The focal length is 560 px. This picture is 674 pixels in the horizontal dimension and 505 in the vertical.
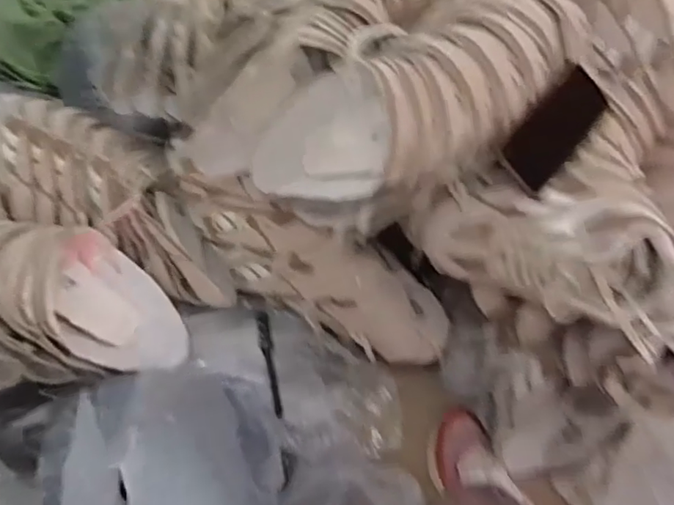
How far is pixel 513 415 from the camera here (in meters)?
0.836

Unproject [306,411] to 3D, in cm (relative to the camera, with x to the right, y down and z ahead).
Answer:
(-4.3, 20.1, 75.0)

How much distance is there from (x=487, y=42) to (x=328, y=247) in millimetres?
306

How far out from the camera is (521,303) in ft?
2.472

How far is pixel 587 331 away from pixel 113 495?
559 mm

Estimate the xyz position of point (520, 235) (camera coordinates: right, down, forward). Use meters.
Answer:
(0.194, -0.021, 0.636)

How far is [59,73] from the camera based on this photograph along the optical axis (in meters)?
1.134

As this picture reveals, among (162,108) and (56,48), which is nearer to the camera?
(162,108)

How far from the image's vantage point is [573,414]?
881 millimetres

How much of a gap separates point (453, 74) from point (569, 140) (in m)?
0.157

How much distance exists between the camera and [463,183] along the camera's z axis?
0.677 metres

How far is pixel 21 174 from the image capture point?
807 mm

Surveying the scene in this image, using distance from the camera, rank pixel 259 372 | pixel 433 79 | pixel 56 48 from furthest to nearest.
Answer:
pixel 56 48 → pixel 259 372 → pixel 433 79

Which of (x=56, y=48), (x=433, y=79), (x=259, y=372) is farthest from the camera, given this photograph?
(x=56, y=48)

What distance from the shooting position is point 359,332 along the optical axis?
0.822 meters

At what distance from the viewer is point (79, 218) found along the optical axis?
777mm

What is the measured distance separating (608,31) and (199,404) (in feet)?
2.209

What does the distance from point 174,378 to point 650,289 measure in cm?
52.4

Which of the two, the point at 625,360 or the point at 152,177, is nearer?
the point at 625,360

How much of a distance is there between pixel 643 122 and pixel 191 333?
628 mm

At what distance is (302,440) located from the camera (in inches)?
28.98

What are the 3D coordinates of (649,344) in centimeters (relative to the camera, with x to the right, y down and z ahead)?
(31.3, 8.9, 63.0)
